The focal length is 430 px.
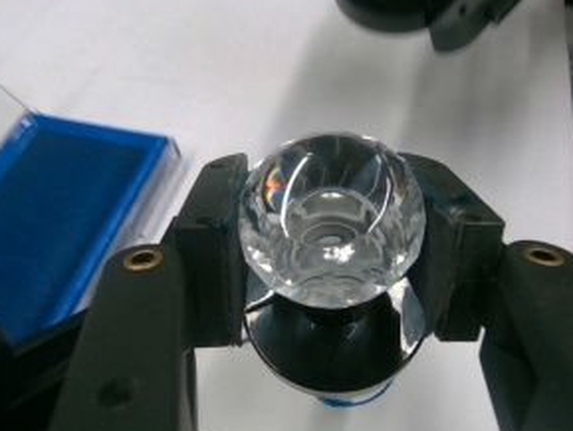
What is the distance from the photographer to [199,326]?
83mm

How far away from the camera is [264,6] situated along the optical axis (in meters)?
0.29

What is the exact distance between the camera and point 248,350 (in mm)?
169

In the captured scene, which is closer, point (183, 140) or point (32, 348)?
point (32, 348)

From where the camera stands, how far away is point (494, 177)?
7.88 inches

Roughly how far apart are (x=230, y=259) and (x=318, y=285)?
0.02m

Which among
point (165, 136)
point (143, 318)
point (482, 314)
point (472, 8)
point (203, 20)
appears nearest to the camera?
point (143, 318)

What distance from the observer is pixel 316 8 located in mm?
280

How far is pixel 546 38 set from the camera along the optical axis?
0.25m

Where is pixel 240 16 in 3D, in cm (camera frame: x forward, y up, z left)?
(28.3, 13.1, 3.0)

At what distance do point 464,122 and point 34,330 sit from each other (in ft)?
0.71

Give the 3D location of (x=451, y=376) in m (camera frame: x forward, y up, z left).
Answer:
(0.157, -0.060, -0.061)

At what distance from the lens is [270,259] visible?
0.08 meters

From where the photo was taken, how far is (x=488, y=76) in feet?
0.77

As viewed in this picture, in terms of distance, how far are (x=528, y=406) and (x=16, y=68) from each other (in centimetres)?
32.2

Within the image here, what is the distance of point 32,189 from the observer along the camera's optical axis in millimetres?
204

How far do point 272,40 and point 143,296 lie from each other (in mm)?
235

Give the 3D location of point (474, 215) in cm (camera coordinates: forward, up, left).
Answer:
(7.9, 0.0, -3.5)

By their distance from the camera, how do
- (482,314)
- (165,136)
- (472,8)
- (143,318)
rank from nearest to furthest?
(143,318), (482,314), (472,8), (165,136)

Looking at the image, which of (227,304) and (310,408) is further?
(310,408)

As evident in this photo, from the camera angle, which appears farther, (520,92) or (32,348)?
(520,92)

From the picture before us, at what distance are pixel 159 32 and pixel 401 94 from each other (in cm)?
16.2

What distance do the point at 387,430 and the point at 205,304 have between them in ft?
0.34
